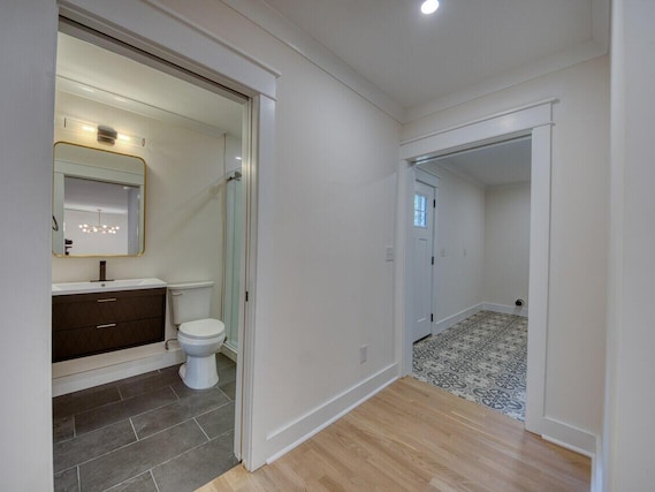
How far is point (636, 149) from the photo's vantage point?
23.0 inches

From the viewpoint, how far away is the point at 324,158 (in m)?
1.81

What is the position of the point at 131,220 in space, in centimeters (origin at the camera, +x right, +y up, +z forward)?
(-181, 24, 253)

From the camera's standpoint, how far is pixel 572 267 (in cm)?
169

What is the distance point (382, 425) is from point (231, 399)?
117 centimetres

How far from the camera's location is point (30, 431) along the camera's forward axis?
34.6 inches

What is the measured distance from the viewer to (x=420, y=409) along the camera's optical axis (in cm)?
205

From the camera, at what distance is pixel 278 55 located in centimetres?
153

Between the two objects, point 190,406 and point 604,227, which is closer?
point 604,227

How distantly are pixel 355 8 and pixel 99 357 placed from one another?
3178mm

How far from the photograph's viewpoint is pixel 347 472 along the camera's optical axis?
147cm

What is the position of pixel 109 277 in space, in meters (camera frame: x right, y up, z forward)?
(-1.93, -0.27, 2.42)

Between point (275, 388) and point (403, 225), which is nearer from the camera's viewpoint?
point (275, 388)

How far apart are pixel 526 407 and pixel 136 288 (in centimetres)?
309

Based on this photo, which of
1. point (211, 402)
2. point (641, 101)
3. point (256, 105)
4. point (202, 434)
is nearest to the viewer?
point (641, 101)

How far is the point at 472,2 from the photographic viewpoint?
140cm

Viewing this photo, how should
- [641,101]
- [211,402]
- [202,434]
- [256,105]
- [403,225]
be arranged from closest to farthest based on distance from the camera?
[641,101] < [256,105] < [202,434] < [211,402] < [403,225]

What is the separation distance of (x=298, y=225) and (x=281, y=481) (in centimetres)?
137

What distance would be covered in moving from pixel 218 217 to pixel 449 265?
11.0 feet

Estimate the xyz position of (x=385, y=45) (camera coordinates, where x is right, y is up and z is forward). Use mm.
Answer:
(368, 1281, 1741)

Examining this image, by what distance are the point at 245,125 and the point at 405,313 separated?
79.5 inches

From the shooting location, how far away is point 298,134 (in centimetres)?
165

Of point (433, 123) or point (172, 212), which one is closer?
point (433, 123)
